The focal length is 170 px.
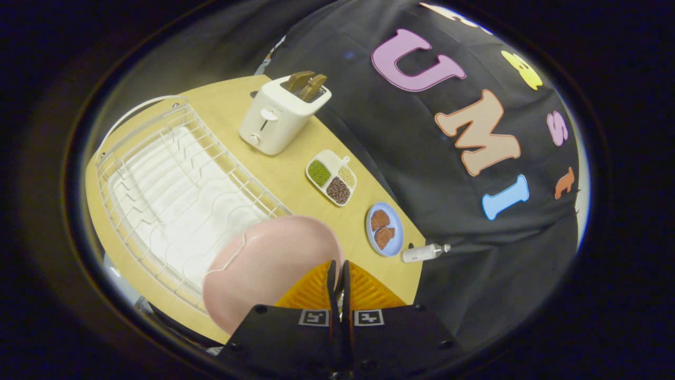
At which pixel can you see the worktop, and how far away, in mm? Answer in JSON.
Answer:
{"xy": [295, 174], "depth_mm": 433}

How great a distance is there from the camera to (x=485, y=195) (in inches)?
21.98

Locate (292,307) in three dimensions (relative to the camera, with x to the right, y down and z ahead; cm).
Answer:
(-2.6, 6.9, 7.3)

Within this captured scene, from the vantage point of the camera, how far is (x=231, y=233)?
25.8 cm

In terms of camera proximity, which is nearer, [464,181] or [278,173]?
[278,173]

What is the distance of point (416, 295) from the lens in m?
0.808

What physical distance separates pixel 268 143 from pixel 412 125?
51.3 cm

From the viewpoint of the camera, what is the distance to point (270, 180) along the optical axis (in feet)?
1.243

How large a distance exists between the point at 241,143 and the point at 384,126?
518 mm

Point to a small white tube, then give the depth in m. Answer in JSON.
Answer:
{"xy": [422, 253], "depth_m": 0.506}

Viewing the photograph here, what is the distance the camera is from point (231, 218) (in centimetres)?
27.0

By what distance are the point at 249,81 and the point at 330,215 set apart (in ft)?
2.126

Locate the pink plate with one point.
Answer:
[268, 264]

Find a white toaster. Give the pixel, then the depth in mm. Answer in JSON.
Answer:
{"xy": [279, 113], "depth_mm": 281}

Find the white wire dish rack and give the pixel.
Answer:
[174,184]

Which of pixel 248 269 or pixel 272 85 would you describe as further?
pixel 272 85

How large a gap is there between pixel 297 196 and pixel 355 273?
0.326 metres

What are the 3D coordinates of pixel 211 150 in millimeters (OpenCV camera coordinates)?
(-280, -114, 282)

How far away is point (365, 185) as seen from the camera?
59.4cm

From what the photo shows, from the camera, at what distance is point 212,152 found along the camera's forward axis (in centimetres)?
28.4

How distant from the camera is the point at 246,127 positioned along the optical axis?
0.328 metres

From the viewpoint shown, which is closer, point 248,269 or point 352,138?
point 248,269
